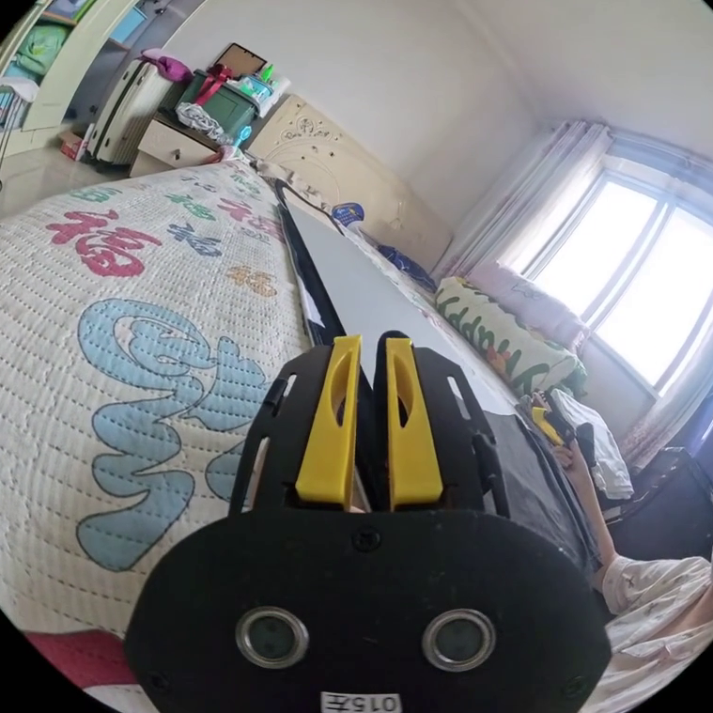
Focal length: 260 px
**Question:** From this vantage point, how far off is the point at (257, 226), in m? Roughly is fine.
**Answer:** Its depth is about 0.62 m.

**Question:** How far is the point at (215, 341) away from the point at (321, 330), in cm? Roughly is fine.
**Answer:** It's about 17 cm.

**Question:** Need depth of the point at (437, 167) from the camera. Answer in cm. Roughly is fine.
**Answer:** Roughly 241 cm.

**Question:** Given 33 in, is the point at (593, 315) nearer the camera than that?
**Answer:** No

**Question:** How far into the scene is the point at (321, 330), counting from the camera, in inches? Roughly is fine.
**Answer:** Close to 15 in.

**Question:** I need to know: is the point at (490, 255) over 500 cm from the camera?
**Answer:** No

